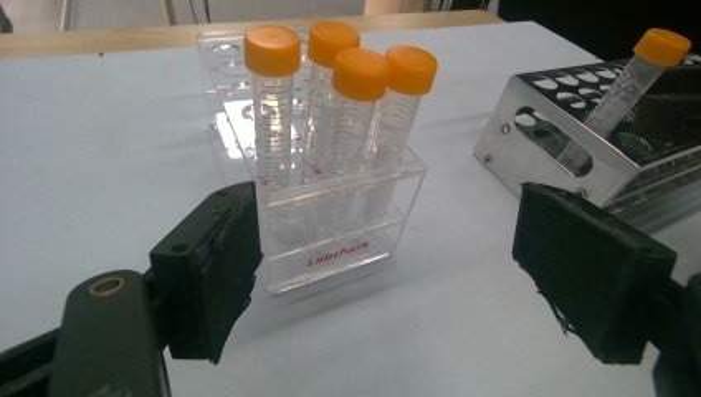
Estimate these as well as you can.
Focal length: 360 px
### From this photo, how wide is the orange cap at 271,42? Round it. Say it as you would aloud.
Two centimetres.

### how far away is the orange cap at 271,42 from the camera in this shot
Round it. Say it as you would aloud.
Thirteen centimetres.

